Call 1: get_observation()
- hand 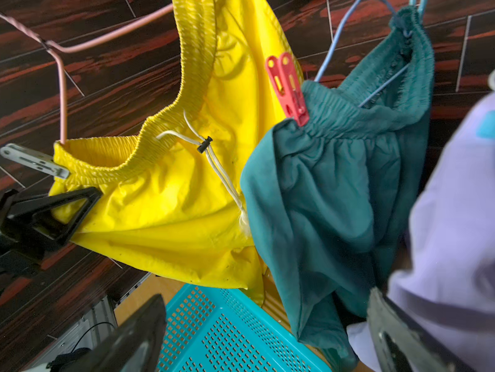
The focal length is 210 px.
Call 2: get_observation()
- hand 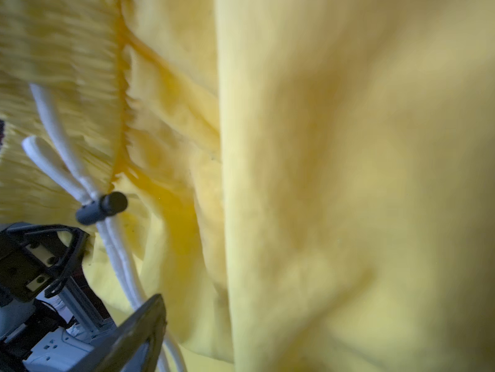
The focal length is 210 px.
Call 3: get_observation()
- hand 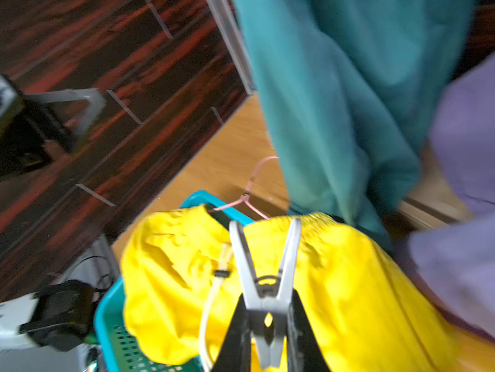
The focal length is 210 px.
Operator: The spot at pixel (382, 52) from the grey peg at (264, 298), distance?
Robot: 19.4 centimeters
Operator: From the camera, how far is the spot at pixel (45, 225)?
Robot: 60.2 centimeters
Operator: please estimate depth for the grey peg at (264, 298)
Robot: 8.2 centimeters
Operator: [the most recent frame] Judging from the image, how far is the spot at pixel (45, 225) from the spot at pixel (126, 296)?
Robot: 39.9 centimeters
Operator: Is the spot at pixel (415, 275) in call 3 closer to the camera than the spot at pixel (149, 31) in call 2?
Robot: no
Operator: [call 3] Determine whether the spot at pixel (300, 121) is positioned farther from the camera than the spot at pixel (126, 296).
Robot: no
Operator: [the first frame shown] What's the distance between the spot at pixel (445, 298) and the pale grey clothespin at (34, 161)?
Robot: 38.0 centimeters
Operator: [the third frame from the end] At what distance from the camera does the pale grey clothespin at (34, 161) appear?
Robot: 25.7 centimeters
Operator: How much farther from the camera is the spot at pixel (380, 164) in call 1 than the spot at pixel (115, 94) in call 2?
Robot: 18.4 centimeters
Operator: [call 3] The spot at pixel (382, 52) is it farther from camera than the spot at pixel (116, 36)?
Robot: no
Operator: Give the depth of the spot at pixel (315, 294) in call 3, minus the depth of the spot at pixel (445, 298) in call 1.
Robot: 12.0 centimeters
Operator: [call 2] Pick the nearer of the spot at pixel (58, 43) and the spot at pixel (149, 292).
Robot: the spot at pixel (58, 43)
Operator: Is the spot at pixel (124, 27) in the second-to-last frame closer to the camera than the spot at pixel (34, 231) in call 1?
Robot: yes
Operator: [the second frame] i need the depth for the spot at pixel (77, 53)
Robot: 7.4 centimeters
